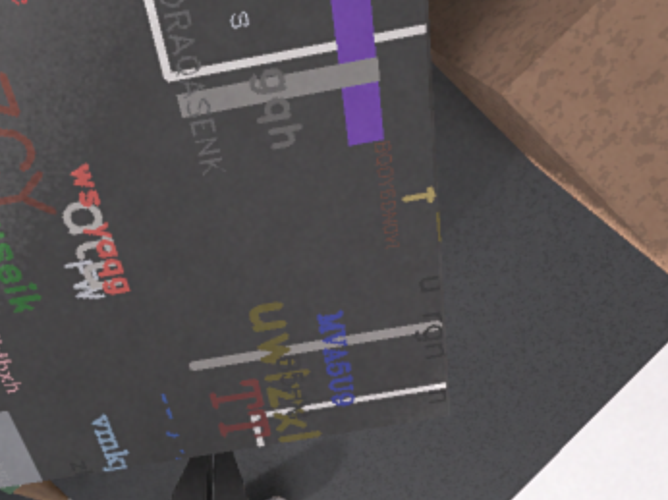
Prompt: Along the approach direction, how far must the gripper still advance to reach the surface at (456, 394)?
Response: 1.2 inches.

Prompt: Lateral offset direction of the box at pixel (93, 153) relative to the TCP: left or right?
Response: Left.

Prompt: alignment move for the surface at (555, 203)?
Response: Right by 3.4 inches / up by 2.1 inches.

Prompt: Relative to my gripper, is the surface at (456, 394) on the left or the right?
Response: Right.

